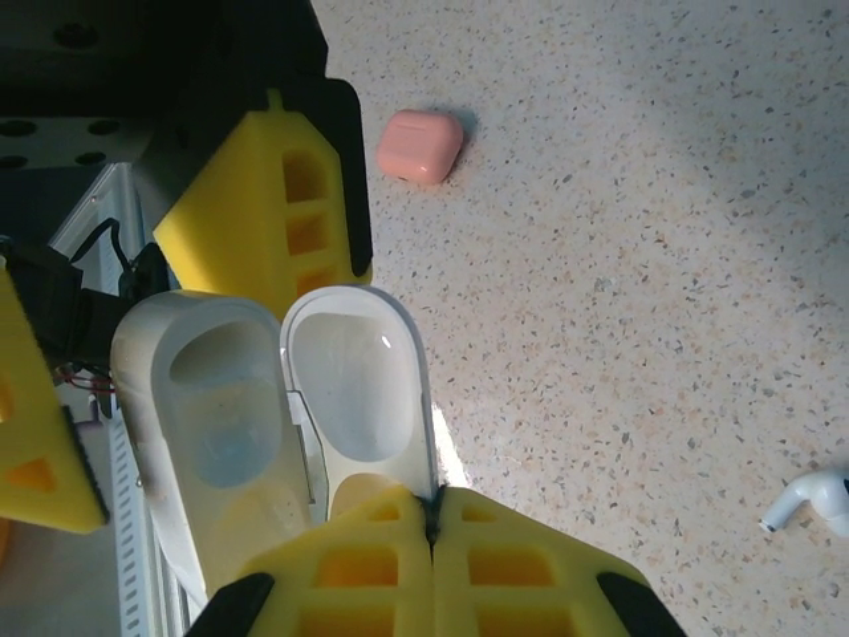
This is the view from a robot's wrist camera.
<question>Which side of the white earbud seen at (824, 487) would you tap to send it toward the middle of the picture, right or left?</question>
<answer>right</answer>
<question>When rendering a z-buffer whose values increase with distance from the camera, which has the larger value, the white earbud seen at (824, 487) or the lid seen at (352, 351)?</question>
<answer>the white earbud</answer>
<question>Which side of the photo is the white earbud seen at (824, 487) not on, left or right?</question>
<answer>left</answer>
